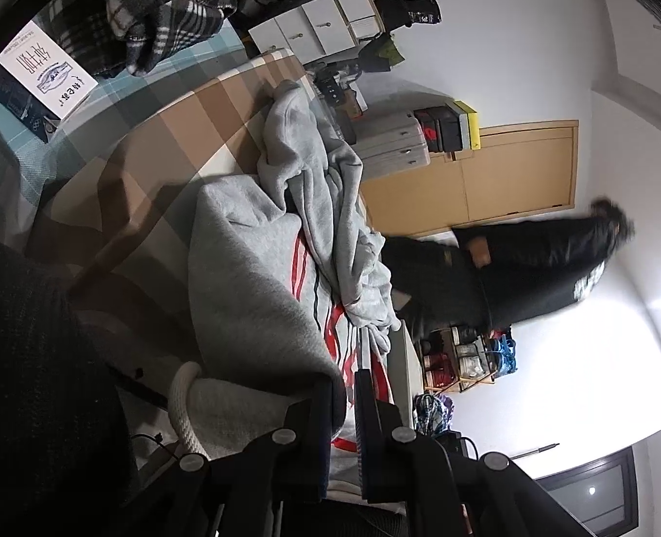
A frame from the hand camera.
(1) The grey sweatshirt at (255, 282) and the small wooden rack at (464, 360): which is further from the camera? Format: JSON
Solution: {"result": "small wooden rack"}
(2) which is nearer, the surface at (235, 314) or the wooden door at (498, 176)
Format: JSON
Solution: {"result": "surface at (235, 314)"}
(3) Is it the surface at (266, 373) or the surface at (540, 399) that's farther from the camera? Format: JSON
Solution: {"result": "surface at (540, 399)"}
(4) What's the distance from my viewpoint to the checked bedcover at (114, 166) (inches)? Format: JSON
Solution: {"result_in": 4.9}
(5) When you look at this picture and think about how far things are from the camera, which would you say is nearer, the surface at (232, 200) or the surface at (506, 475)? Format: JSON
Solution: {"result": "surface at (506, 475)"}
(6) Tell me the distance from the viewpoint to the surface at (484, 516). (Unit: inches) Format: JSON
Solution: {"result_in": 1.9}
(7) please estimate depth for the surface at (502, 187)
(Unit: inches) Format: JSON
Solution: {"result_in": 76.5}
